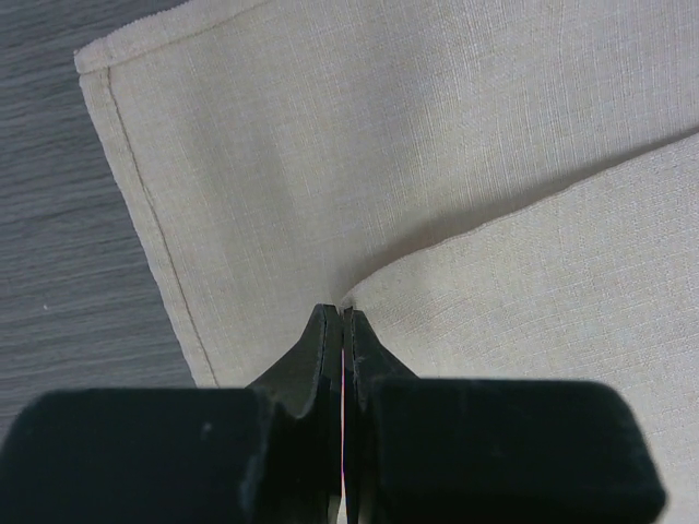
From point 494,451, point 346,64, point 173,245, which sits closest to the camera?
point 494,451

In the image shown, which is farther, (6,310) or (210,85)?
(6,310)

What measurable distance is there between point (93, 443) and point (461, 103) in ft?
0.496

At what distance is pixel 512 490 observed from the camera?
0.029 meters

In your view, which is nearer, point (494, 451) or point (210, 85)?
point (494, 451)

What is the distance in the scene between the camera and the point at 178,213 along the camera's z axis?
0.169 metres

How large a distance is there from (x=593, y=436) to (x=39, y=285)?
213 mm

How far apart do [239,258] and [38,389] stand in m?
0.119

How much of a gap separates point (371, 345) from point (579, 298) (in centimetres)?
10.8

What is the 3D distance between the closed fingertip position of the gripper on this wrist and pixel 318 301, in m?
0.028

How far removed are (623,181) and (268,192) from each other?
0.131 m

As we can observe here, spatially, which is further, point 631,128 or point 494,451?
point 631,128

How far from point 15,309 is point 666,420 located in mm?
286

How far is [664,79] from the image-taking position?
0.145 metres

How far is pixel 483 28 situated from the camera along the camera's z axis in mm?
145

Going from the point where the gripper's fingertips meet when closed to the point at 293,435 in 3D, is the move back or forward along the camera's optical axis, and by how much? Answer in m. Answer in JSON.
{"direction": "back", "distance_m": 0.104}

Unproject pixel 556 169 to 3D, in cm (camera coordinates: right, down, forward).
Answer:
(7.5, -3.5, 15.6)

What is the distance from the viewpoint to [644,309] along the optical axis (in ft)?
0.550

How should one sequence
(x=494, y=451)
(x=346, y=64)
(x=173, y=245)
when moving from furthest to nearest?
(x=173, y=245) → (x=346, y=64) → (x=494, y=451)

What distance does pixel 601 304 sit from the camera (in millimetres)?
168

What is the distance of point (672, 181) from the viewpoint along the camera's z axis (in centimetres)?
15.4

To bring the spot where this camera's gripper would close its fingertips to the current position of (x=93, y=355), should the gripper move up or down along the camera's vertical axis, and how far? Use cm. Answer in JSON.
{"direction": "down", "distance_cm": 2.2}

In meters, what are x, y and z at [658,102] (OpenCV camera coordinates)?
(0.107, -0.056, 0.147)

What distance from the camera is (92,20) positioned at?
0.497 ft

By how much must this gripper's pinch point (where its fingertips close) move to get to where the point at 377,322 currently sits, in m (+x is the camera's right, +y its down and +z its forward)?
(0.014, 0.006, 0.027)

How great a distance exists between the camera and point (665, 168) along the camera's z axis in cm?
15.3

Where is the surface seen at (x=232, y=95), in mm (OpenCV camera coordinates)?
(-43, -61, 155)
